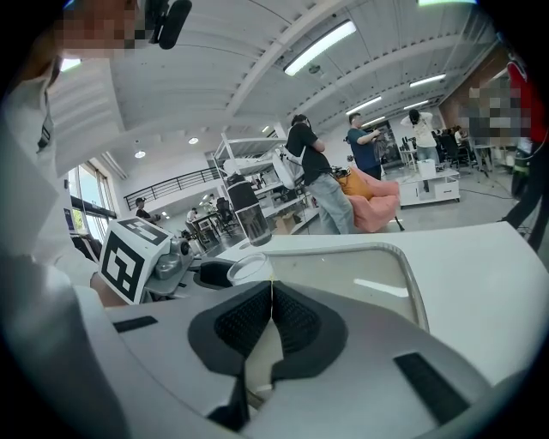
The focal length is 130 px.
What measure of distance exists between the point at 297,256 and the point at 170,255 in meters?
0.245

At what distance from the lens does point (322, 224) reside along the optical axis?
58.05 inches

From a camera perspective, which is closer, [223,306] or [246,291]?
[223,306]

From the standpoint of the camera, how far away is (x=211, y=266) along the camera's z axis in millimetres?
179

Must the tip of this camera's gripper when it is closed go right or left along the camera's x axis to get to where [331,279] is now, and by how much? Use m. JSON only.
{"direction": "right", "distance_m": 0.099}

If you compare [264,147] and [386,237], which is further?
[264,147]

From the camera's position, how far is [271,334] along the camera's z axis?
0.429 feet

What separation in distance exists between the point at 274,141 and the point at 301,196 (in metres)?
1.276

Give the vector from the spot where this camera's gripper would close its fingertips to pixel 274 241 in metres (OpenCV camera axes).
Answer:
(0.012, 0.030, 0.334)

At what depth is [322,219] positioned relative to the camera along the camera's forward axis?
57.44 inches

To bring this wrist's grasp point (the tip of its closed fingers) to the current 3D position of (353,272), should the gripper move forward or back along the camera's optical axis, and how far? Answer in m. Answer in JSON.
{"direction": "forward", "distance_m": 0.069}

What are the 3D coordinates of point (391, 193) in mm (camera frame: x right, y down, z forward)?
(1301, -265, 1127)

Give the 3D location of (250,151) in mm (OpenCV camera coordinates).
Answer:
(-458, -1336, 2436)

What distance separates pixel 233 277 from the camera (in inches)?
6.25

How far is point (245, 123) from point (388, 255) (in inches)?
136.20

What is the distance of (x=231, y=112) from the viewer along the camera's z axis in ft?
7.113

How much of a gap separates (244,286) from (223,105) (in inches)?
125.54

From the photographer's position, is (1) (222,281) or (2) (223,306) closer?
(2) (223,306)

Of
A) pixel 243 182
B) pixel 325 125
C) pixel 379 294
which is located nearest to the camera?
pixel 379 294

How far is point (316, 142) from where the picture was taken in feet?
3.566

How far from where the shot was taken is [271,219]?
2287 millimetres

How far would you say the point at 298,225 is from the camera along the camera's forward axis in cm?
235.2

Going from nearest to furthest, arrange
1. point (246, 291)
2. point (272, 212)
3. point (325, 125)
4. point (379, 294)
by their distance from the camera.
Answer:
1. point (246, 291)
2. point (379, 294)
3. point (272, 212)
4. point (325, 125)

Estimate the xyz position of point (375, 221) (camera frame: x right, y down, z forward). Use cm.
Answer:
(100.2, 4.2, 108.7)

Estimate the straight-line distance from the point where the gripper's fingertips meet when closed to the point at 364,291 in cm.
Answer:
13.7

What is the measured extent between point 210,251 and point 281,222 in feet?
5.765

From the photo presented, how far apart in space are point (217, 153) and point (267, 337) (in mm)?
2458
